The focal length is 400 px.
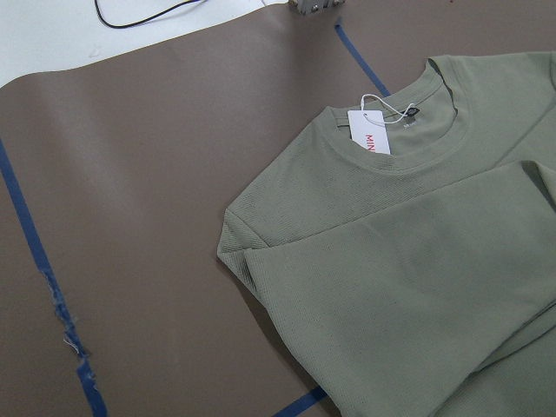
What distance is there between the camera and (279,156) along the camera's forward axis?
42.0cm

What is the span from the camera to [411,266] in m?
0.389

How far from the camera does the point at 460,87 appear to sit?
1.618 ft

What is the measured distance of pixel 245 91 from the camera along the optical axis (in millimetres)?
449

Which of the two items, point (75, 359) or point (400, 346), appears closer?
point (75, 359)

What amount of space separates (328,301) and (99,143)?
269 millimetres

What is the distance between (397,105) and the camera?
46.8cm

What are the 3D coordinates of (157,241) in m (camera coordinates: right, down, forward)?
(-0.110, 0.028, 0.369)

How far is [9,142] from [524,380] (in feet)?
1.724

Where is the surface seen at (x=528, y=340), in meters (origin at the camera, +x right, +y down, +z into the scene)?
(0.230, 0.119, 0.370)

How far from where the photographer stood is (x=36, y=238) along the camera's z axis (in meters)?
0.355

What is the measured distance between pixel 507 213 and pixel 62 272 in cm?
43.9

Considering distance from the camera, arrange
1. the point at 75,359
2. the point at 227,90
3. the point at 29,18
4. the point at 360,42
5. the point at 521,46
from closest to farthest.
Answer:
1. the point at 75,359
2. the point at 227,90
3. the point at 360,42
4. the point at 521,46
5. the point at 29,18

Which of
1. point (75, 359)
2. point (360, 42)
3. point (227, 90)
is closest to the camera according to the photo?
point (75, 359)

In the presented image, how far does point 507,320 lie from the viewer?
0.376 m

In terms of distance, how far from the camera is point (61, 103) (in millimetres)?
411

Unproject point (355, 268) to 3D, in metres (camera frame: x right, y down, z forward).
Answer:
(0.073, 0.055, 0.380)

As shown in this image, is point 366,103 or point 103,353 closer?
point 103,353

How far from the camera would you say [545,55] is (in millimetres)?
535

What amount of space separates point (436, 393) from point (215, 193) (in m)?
0.265

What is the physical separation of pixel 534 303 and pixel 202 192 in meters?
0.336

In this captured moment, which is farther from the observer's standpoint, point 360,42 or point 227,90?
point 360,42

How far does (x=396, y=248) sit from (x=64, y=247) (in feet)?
1.003
